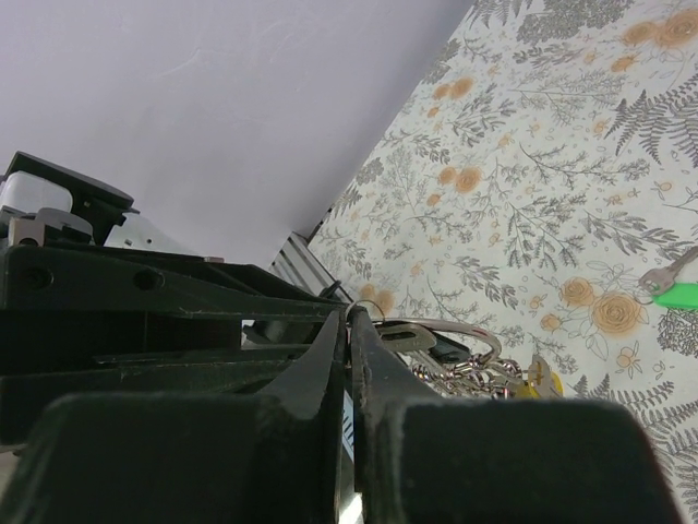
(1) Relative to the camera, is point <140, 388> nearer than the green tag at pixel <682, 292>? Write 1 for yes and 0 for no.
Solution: 1
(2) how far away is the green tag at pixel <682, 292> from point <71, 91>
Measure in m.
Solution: ~0.77 metres.
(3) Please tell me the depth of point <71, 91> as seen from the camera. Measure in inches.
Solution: ~24 inches.
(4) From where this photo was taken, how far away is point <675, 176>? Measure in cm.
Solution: ~38 centimetres.
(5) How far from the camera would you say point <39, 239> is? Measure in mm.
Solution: ~147 millimetres.
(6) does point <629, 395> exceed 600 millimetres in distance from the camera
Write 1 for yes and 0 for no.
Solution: 0
